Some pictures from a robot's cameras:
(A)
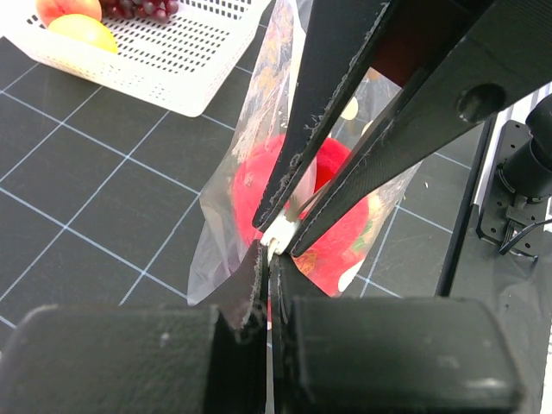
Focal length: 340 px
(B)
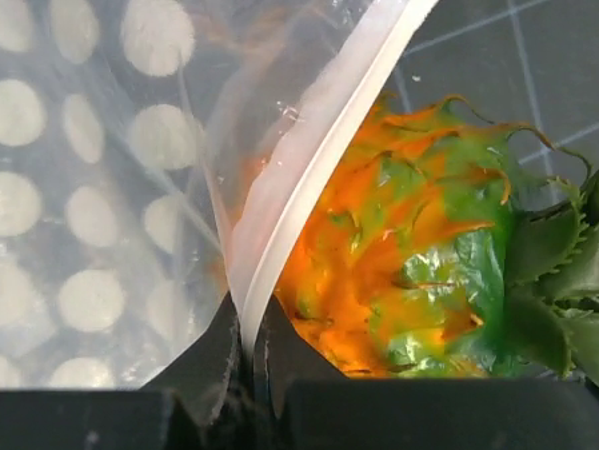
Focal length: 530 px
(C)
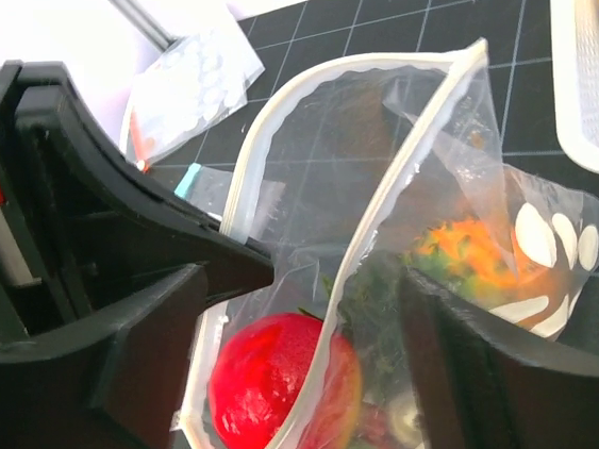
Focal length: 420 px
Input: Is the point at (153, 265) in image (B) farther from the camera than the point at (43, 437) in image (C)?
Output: Yes.
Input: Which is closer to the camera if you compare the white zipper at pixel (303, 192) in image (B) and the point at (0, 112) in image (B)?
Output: The white zipper at pixel (303, 192) in image (B).
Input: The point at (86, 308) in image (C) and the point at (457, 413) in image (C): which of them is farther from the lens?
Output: The point at (86, 308) in image (C).
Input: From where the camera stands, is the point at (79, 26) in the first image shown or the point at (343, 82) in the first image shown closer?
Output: The point at (343, 82) in the first image shown.
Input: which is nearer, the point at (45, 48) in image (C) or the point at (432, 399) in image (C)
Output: The point at (432, 399) in image (C).
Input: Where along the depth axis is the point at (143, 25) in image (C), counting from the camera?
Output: 32.6 inches.
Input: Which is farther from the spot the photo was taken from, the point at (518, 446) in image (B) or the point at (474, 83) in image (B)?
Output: The point at (474, 83) in image (B).
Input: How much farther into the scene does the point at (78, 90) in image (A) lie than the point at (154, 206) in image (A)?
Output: 2.9 inches.
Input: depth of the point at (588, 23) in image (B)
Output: 16.5 inches.
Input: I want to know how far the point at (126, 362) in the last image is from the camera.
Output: 3.4 inches.
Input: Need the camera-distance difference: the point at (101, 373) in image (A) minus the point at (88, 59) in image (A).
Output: -14.1 inches.
